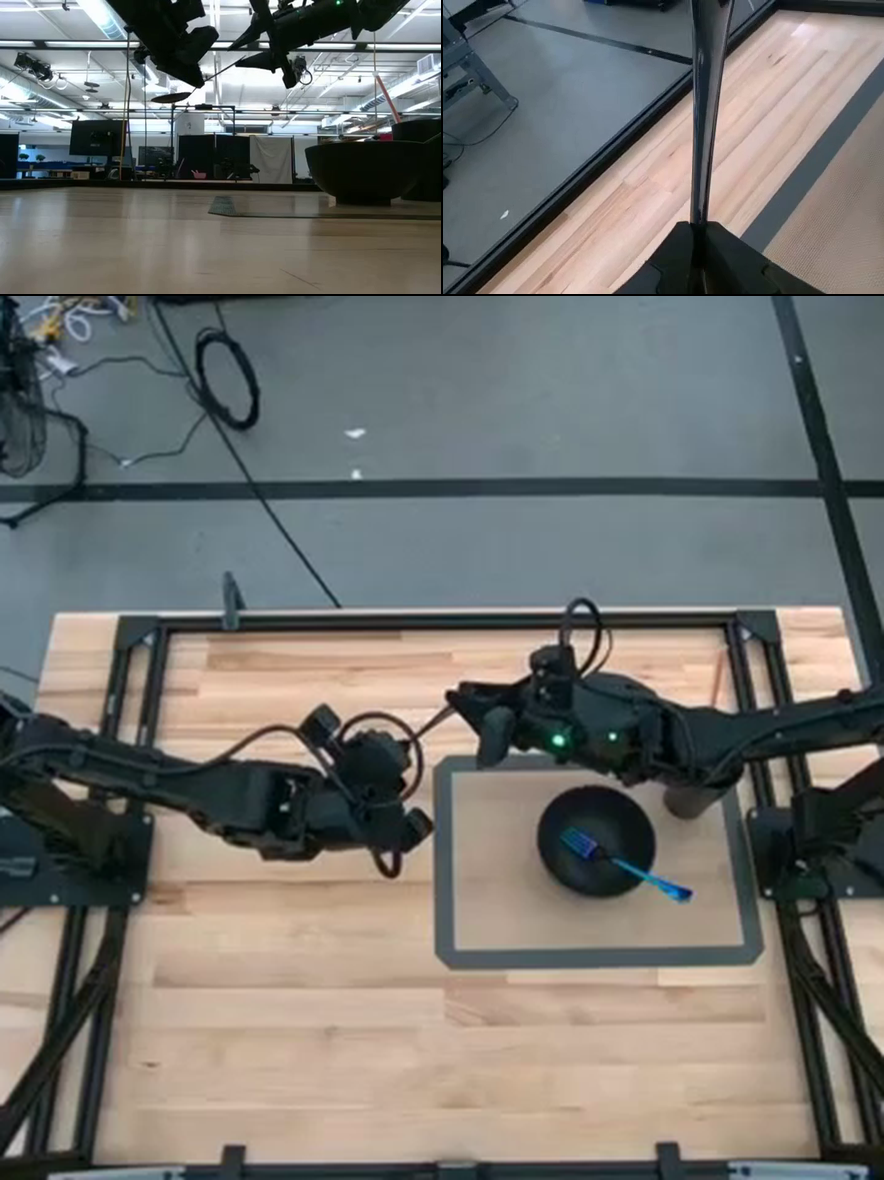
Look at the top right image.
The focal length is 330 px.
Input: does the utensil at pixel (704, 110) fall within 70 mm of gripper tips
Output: yep
